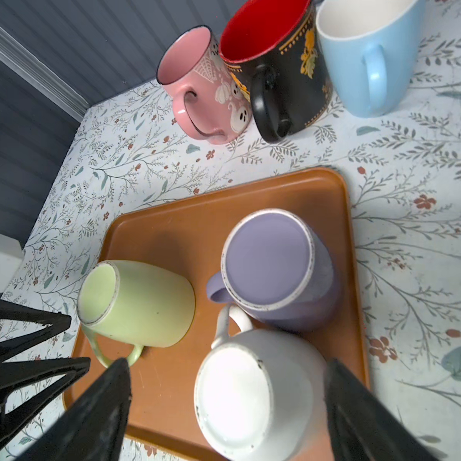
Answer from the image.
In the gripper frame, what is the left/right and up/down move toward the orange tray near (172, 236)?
74 mm left / 93 mm down.
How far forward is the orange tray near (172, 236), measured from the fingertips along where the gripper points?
264 mm.
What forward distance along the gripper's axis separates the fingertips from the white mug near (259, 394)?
26 mm.
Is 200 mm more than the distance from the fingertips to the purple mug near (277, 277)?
Yes.
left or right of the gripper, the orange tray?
Left.
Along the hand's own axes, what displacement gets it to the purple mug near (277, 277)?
37 mm right / 25 mm down / 84 mm forward.
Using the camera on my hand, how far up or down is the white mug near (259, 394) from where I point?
55 mm down.
